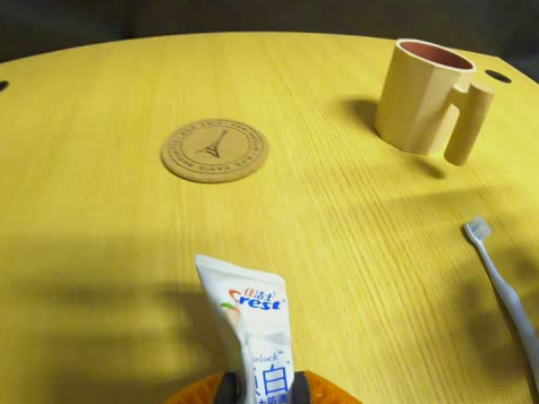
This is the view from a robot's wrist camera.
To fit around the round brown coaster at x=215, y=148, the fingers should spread 9 cm.
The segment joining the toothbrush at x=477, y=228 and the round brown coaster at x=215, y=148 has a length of 22 cm.
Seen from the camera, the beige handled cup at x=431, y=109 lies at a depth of 27 cm.
